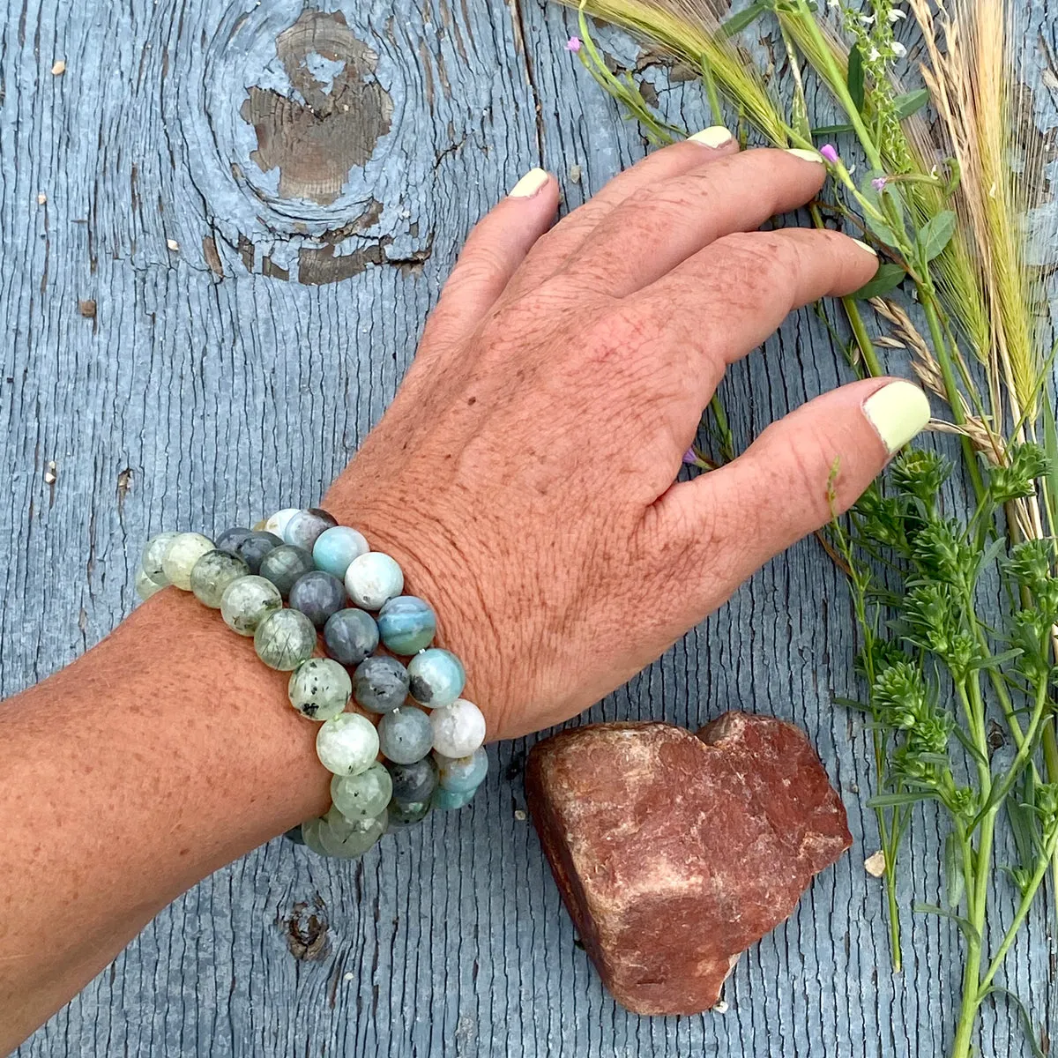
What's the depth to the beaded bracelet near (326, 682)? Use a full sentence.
The distance between the camera and the beaded bracelet near (326, 682) comes out to 0.270 metres.
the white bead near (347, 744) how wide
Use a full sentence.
The real width of the white bead near (347, 744) is roughly 0.012 metres.
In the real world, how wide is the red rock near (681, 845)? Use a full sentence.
The red rock near (681, 845) is roughly 0.064 metres across.
